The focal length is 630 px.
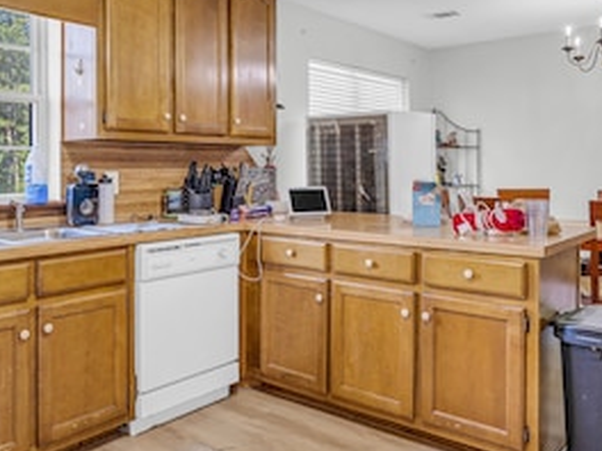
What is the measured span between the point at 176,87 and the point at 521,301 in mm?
1995

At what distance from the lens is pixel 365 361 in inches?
114

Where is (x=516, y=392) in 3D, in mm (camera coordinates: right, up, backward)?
(807, -618, -2469)

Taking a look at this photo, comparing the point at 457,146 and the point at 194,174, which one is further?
the point at 457,146

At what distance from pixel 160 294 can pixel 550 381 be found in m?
1.65

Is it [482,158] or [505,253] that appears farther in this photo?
[482,158]

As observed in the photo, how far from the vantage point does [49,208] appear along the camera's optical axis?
303cm

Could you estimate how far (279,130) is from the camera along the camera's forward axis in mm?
4331

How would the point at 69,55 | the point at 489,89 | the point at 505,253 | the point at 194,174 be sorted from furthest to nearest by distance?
1. the point at 489,89
2. the point at 194,174
3. the point at 69,55
4. the point at 505,253

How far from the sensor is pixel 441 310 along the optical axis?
8.64 feet

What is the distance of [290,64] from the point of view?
4660 mm

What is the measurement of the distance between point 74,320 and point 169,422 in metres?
0.73

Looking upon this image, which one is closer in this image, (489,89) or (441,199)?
(441,199)

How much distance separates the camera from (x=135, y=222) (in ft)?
10.9

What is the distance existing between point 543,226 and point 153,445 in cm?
187

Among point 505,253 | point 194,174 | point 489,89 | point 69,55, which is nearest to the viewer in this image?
point 505,253

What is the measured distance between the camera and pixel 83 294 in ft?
8.49

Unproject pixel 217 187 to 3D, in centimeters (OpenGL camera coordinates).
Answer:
(-48, 23, -358)

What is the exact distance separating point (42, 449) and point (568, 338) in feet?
6.65

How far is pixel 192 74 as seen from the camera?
11.0ft

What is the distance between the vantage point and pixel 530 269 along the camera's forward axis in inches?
93.7

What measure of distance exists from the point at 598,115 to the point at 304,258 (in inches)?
154

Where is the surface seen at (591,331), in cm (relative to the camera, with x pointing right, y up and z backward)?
(103, -37, -232)
